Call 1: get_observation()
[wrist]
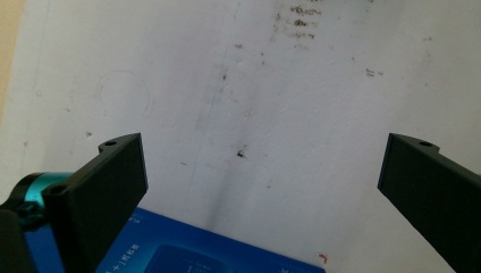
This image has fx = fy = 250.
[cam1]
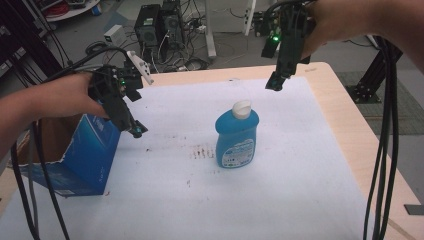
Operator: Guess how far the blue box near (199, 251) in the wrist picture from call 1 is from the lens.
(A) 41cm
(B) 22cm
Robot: B
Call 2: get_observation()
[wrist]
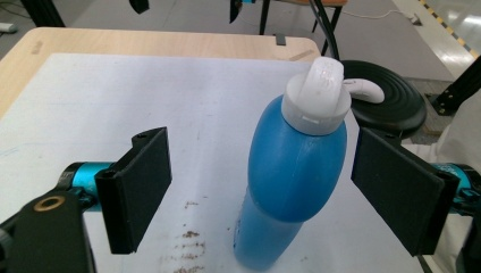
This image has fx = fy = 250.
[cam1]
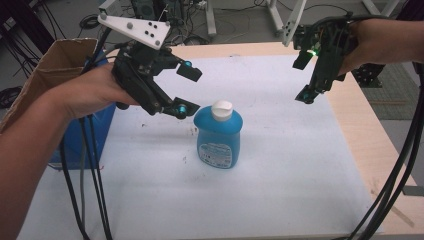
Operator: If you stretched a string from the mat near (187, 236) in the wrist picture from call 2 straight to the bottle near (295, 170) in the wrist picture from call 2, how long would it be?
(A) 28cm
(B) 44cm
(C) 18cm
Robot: C
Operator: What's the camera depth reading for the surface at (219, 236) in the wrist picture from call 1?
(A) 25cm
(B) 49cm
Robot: A
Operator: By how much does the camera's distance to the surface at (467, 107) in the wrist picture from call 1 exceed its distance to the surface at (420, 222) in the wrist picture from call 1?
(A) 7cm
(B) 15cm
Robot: B
